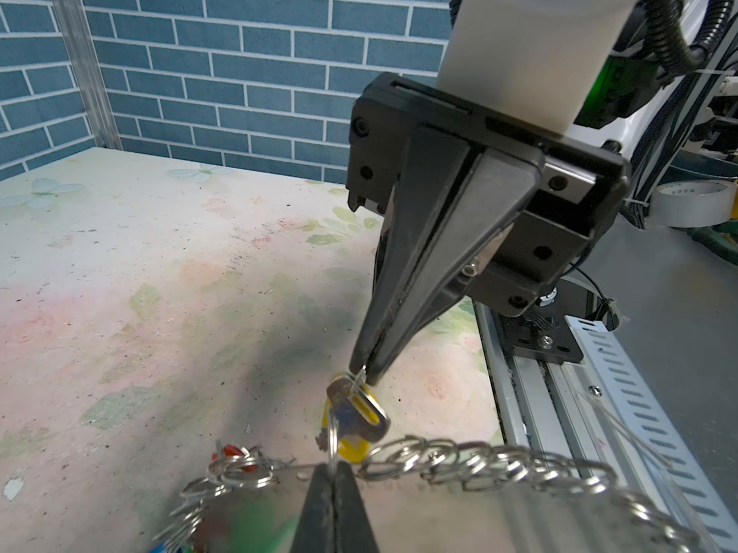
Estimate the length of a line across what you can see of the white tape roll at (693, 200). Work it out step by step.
Real size ≈ 7.9 cm
Edges: (690, 180), (692, 227)
Size in the image = sqrt((692 - 690)^2 + (227 - 180)^2) = 47 px
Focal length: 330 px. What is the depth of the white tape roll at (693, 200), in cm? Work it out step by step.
Distance from the camera = focal length * real size / size in the image = 330 * 7.9 / 47 = 55.5 cm
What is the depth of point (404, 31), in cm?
51.3
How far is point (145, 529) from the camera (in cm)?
18.7
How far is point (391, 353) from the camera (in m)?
0.100
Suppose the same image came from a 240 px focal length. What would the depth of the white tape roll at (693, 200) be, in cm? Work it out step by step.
Distance from the camera = focal length * real size / size in the image = 240 * 7.9 / 47 = 40.3 cm
